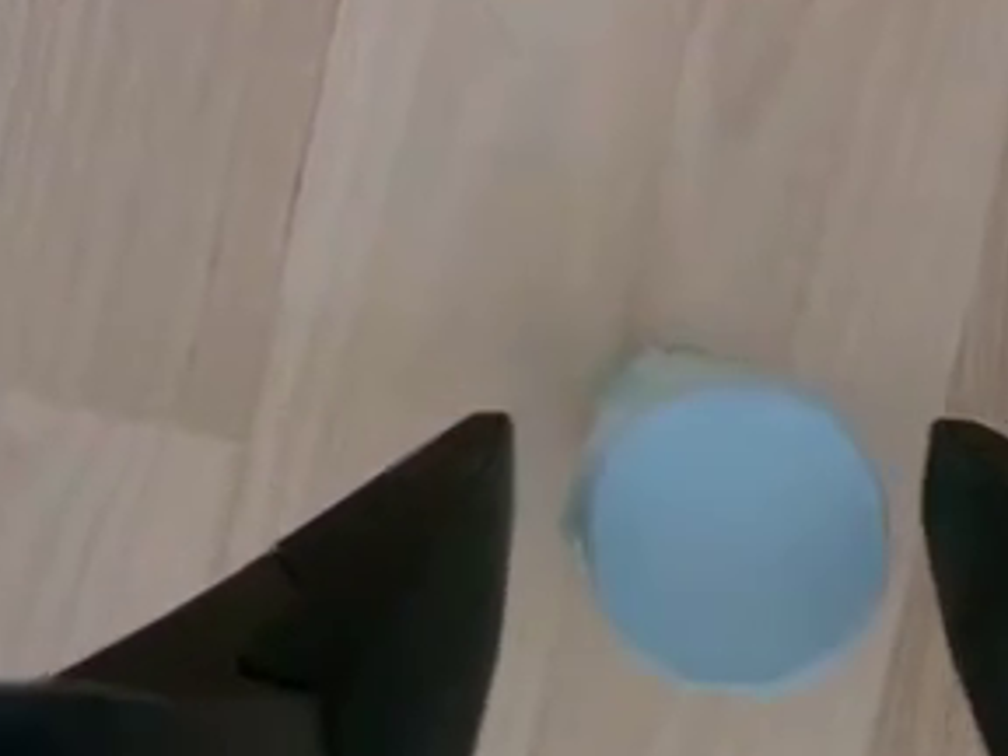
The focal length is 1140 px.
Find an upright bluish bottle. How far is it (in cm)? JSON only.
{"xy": [722, 519], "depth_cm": 9.8}
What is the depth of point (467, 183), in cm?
15.8
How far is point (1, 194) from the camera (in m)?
0.15
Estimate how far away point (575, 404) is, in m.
0.16
